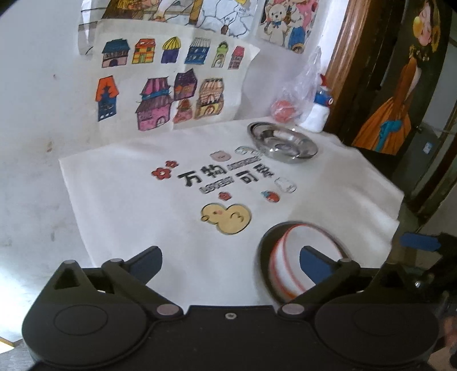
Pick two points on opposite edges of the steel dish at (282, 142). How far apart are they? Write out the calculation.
True size ~ 15.9 cm
Edge pixels: (247, 131), (314, 156)
Size in pixels = sqrt((314 - 247)**2 + (156 - 131)**2) = 72 px
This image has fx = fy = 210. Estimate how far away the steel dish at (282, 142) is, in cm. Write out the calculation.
Distance = focal length * true size / size in pixels = 210 * 15.9 / 72 = 46.4 cm
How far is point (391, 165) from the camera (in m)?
1.24
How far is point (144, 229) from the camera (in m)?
0.25
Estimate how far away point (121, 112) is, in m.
0.34
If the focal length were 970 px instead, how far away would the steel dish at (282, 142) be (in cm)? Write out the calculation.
Distance = focal length * true size / size in pixels = 970 * 15.9 / 72 = 214.2 cm
